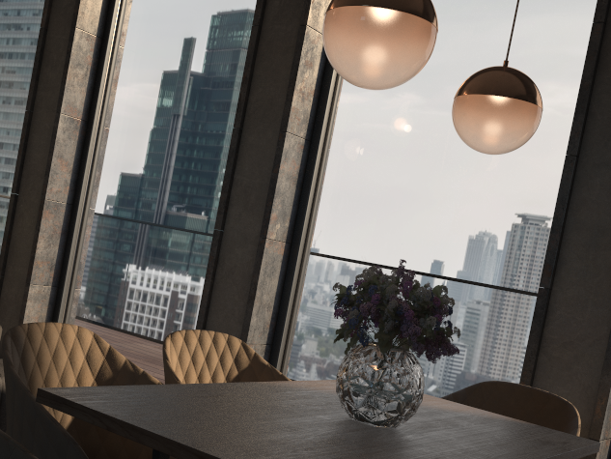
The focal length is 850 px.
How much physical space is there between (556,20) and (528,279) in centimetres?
128

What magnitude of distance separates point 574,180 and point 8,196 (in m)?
4.33

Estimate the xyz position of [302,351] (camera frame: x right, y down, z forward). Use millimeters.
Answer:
(-17, 701, 4895)

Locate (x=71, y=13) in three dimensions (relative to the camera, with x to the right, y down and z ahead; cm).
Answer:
(-163, -151, 593)

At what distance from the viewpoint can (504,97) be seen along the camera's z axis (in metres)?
2.31

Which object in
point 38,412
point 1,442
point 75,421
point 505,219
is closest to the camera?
point 1,442

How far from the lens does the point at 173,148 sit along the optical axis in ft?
18.4

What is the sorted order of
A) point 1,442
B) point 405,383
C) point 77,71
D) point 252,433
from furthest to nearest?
point 77,71 > point 405,383 > point 252,433 > point 1,442

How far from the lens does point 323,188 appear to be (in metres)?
4.96

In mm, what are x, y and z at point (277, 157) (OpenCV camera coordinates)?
(-159, -402, 4797)

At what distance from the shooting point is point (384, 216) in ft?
15.5

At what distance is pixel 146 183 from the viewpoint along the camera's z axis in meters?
5.72

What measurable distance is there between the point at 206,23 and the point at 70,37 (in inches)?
39.4

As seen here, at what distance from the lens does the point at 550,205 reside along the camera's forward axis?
4.26 metres

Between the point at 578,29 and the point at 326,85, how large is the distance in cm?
138

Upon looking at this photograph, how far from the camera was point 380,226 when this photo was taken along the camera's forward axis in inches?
186

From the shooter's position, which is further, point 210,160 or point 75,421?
point 210,160

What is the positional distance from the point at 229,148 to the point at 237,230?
0.49 meters

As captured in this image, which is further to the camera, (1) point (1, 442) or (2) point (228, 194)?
(2) point (228, 194)

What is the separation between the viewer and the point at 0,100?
6675 millimetres

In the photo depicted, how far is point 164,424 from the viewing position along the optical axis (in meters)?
1.62

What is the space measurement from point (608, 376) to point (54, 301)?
12.6ft

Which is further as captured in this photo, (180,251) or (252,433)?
(180,251)
